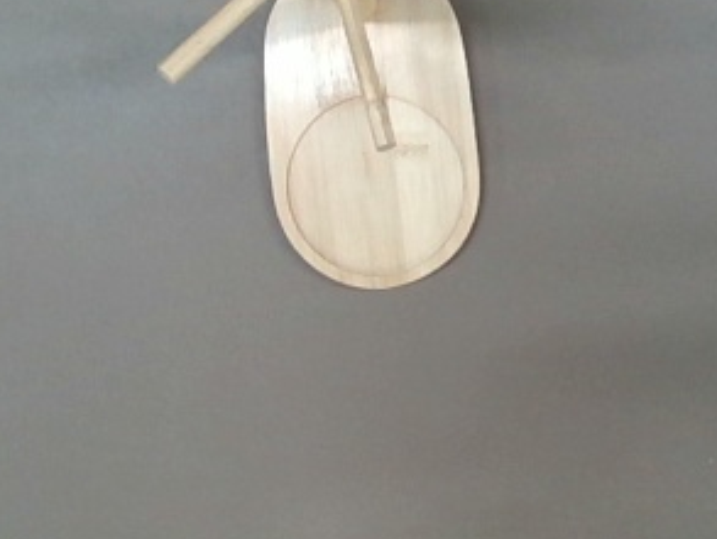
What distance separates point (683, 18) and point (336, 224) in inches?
10.40

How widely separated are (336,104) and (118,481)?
12.08 inches

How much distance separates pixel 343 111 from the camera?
2.034ft

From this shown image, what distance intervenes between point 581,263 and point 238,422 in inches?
10.25

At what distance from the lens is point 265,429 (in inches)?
26.25

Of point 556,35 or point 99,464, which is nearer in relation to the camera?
point 556,35

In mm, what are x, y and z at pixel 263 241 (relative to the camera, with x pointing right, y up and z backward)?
(-64, 19, -647)

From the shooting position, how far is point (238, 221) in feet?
2.119

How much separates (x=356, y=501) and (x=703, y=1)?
41.1 centimetres

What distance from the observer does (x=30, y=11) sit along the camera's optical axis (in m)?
0.633

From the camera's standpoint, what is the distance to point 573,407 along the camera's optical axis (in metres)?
0.651

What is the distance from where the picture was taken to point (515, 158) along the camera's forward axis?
2.059 feet

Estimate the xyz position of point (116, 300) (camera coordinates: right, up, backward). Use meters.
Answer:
(-0.166, -0.021, -0.660)

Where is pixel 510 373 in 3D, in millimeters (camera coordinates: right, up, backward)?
(104, -71, -650)

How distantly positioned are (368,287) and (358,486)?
0.463 feet

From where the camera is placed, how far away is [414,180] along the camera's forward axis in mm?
624

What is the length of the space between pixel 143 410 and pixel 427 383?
19.9 centimetres

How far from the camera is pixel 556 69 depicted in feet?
2.025

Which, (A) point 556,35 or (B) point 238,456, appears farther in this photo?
(B) point 238,456

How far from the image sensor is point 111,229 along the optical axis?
65.2cm

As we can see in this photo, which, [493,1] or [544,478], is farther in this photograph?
[544,478]
